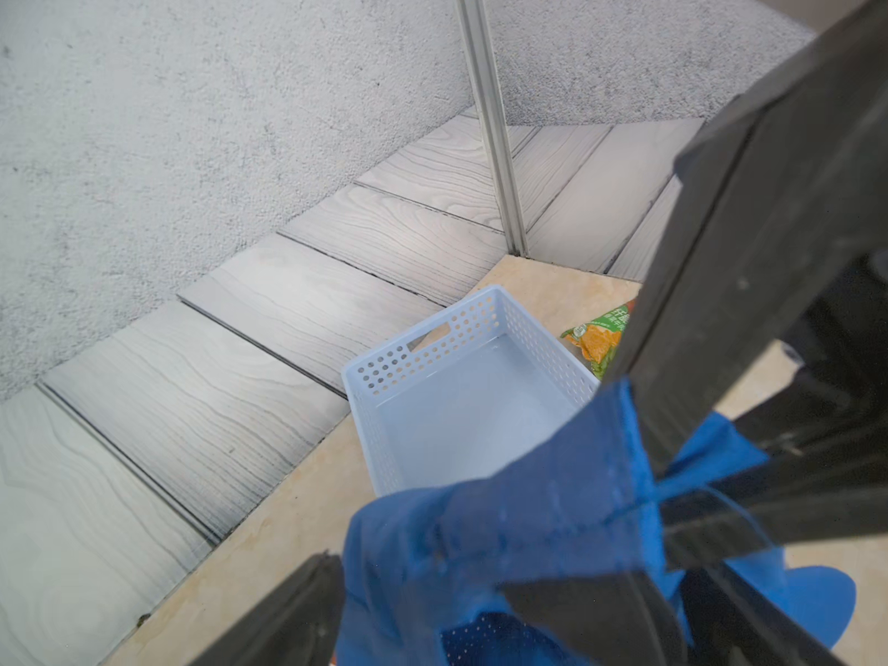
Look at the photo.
does the tool need to go right to center on the light blue basket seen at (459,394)
=> No
How deep is the light blue basket relative to the fingertips, in the gripper's pointing direction?
=> Approx. 37.2 centimetres
